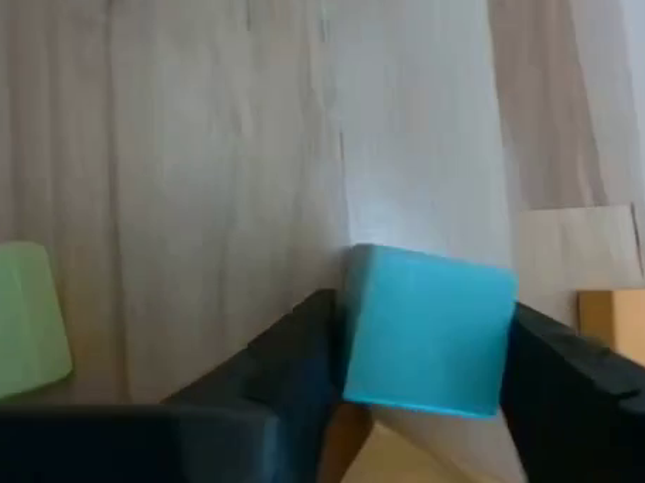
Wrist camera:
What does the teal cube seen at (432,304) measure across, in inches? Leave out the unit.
1.2

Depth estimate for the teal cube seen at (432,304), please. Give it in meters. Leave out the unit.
0.086

